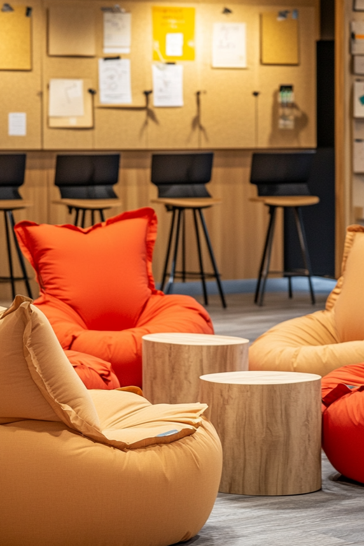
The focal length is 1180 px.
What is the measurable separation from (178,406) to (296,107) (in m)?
7.27

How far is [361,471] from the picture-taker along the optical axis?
4306 mm

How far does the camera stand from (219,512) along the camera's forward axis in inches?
158

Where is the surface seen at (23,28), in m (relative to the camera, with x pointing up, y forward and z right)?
(2.08, 9.99, -1.35)

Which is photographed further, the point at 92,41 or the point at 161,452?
the point at 92,41

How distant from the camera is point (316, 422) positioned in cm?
426

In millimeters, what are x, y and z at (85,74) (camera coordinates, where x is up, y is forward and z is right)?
(1714, 10171, -836)

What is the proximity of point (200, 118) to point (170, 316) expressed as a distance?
5.12 meters

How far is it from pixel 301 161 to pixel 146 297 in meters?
4.13

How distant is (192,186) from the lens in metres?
9.81

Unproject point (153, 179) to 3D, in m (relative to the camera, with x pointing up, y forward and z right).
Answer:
(0.76, 9.57, -0.23)

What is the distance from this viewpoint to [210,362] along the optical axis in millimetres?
4833

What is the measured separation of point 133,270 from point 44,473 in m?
2.50

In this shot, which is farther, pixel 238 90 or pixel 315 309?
pixel 238 90

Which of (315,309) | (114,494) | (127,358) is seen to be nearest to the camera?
(114,494)

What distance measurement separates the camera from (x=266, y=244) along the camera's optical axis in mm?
9734

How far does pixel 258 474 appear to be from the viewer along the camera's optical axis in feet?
13.8

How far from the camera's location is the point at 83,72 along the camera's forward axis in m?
10.2

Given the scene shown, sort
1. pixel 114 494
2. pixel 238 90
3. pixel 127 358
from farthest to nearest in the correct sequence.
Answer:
pixel 238 90
pixel 127 358
pixel 114 494

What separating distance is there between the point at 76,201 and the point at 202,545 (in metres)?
5.89

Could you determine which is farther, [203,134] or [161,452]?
[203,134]

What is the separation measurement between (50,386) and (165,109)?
7132mm

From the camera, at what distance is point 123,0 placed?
1032cm
